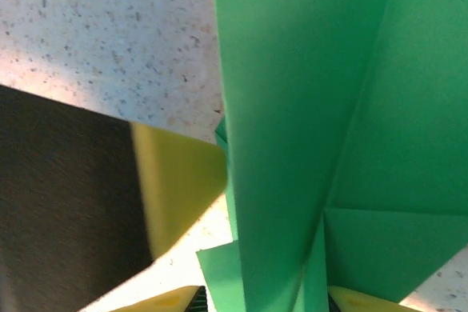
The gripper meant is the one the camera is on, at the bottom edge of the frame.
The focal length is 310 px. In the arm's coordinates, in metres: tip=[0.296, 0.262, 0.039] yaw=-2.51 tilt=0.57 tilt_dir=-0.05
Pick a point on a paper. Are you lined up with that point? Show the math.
Paper: at (365, 97)
Where the gripper would land: (272, 290)
Offset right in the picture: about 0.024 m
Offset up in the picture: about 0.062 m
Picture right, in the arm's axes = (cos(yaw), sin(yaw)) = (cos(-2.51), sin(-2.51)) = (-0.807, -0.590)
Picture up, in the arm's axes = (-sin(yaw), cos(yaw)) = (0.590, -0.807)
Move = offset right * picture right + offset up * picture up = 0.024 * (-0.807, -0.590) + 0.062 * (0.590, -0.807) = (0.017, -0.064) m
Target = tip + move = (0.296, 0.262) + (0.017, -0.064) = (0.313, 0.198) m
Length of the move = sqrt(0.017^2 + (-0.064)^2) = 0.066 m
Lined up (within 0.02 m)? 0.066 >= 0.02, so no
